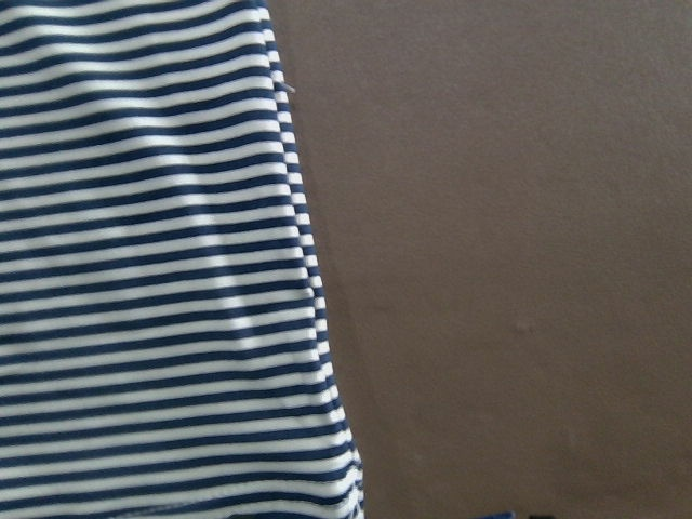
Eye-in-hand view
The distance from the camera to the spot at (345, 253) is 15.2 cm.
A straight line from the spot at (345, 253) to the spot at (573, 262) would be 6.9 cm long.
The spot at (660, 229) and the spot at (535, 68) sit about 6.1 cm from each other.
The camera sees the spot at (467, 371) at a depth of 15.1 cm.
